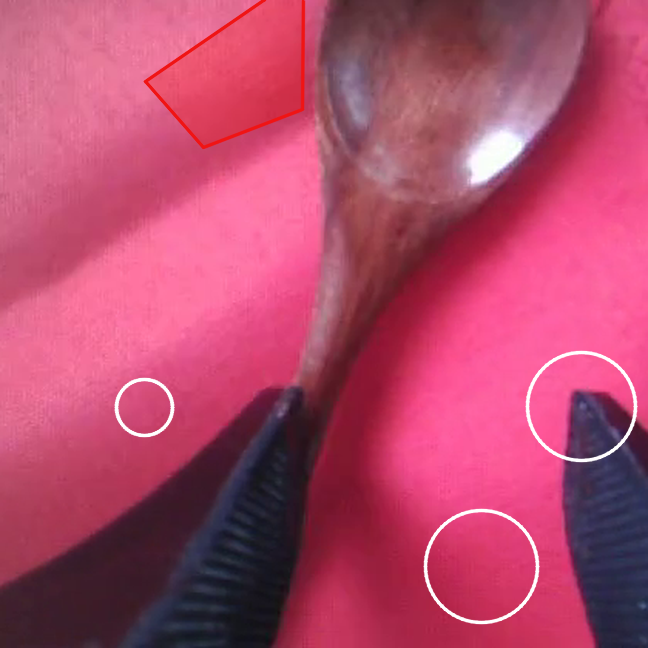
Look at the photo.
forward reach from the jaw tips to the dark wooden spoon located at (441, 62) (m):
0.028
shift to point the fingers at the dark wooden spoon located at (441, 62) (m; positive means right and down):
[-0.001, -0.056]
